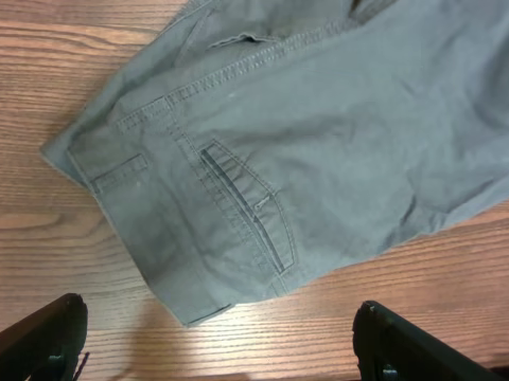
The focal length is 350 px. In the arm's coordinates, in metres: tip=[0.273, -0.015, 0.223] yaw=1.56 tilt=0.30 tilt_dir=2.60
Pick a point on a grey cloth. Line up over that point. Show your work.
Grey cloth: at (314, 127)
Going straight down, the gripper lands at: (185, 181)
Error right in the picture ≈ 0.121 m
Error up in the picture ≈ 0.047 m
Picture right, in the arm's axes = (cos(yaw), sin(yaw)) = (cos(1.56), sin(1.56)) = (0.011, 1.000)
Picture up, in the arm's axes = (-sin(yaw), cos(yaw)) = (-1.000, 0.011)
Move = error right · picture right + error up · picture up = 0.121 · (0.011, 1.000) + 0.047 · (-1.000, 0.011) = (-0.046, 0.122) m
Target = tip + move = (0.273, -0.015) + (-0.046, 0.122) = (0.227, 0.107) m
Length of the move = √((-0.046)² + 0.122²) = 0.130 m
Lined up to begin with (within 0.02 m)? 0.130 ≥ 0.02, so no
